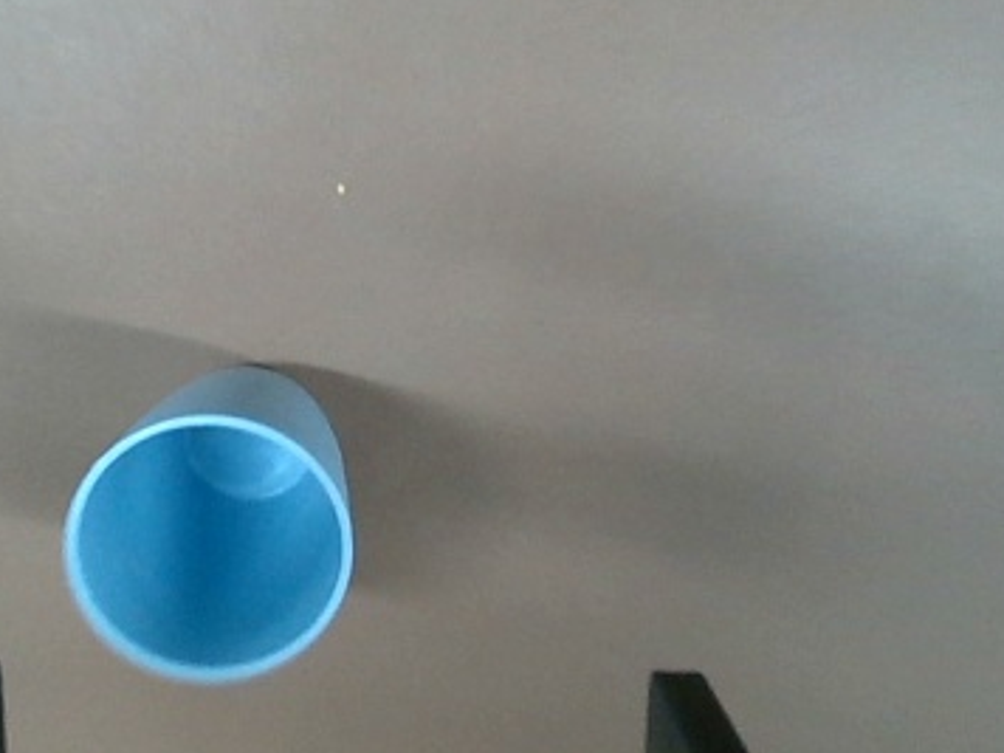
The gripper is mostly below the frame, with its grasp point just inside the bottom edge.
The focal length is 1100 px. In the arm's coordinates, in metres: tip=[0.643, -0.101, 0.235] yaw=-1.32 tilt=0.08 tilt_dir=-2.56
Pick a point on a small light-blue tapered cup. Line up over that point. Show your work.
Small light-blue tapered cup: pixel (207, 528)
Spot straight below the gripper: (350, 381)
Error right in the picture ~ -0.051 m
Error up in the picture ~ -0.048 m
Picture right, in the arm's axes = (cos(yaw), sin(yaw)) = (cos(-1.32), sin(-1.32)) = (0.248, -0.969)
Picture up, in the arm's axes = (-sin(yaw), cos(yaw)) = (0.969, 0.248)
Move = error right * picture right + error up * picture up = -0.051 * (0.248, -0.969) + (-0.048) * (0.969, 0.248) = (-0.059, 0.038) m
Target = tip + move = (0.643, -0.101) + (-0.059, 0.038) = (0.584, -0.063) m
Length of the move = sqrt((-0.059)**2 + 0.038**2) = 0.070 m
Lined up to begin with (within 0.02 m)? 0.070 >= 0.02, so no
